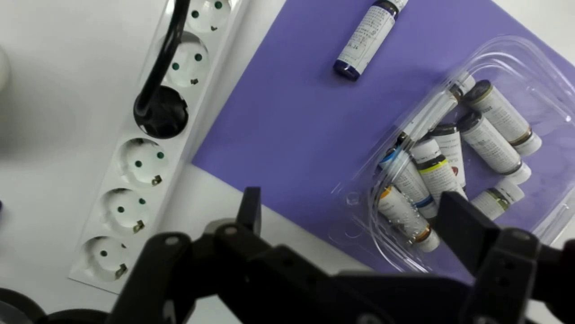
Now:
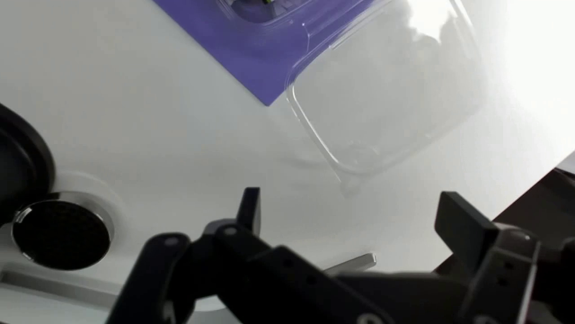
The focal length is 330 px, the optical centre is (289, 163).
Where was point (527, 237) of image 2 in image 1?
on the gripper
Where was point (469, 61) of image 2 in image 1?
out of view
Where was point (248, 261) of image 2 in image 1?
on the gripper
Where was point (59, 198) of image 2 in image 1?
out of view
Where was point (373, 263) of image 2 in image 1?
out of view
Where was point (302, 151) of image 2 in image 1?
out of view
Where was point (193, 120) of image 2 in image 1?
out of view
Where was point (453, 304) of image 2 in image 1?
on the gripper
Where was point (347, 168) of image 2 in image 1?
out of view
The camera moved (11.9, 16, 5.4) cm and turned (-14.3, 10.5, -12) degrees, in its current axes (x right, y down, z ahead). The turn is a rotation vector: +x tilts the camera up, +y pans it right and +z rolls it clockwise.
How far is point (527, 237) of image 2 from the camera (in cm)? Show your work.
Same point in image 1: it moves with the camera, so can't triangulate
Depth: about 11.4 cm
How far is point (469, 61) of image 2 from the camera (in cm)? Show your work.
Same point in image 1: out of view, so can't triangulate
Depth: about 37.4 cm
